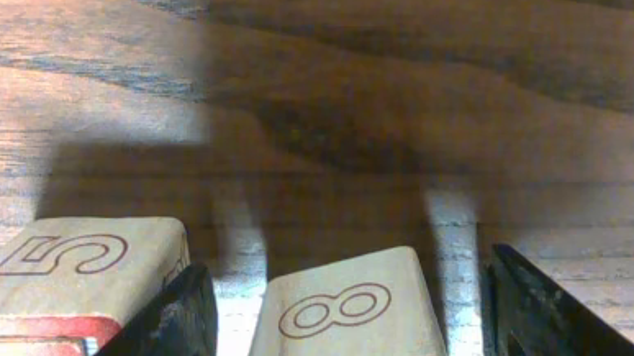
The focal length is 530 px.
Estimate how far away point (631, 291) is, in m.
0.101
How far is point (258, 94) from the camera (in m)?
0.094
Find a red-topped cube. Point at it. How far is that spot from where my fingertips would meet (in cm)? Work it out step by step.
Where the fingertips would meet: pixel (334, 303), depth ~ 9.5 cm
Red-topped cube: pixel (341, 332), depth ~ 7.9 cm
Ahead = object depth - fingertip depth = 7.9 - 9.5 = -1.6 cm
Right of the fingertips ~ 0.1 cm
Down from the fingertips ~ -0.1 cm
Distance = sqrt(ahead**2 + right**2 + down**2) = sqrt((-1.6)**2 + 0.1**2 + (-0.1)**2) = 1.6 cm
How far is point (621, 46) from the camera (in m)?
0.090
